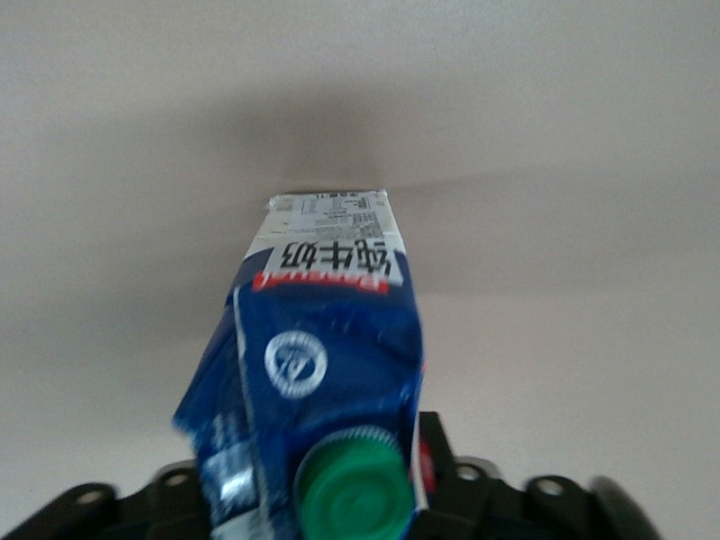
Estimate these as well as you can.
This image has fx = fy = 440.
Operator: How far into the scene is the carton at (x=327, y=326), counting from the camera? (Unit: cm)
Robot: 12.5 centimetres from the camera.
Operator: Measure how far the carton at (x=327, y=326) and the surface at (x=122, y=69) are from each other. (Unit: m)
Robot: About 0.218 metres.
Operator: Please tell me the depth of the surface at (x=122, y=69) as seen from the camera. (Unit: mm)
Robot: It's about 245 millimetres away.
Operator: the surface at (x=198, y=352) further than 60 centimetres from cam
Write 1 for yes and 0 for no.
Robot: 0
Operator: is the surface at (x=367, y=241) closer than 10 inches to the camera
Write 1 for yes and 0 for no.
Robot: 1
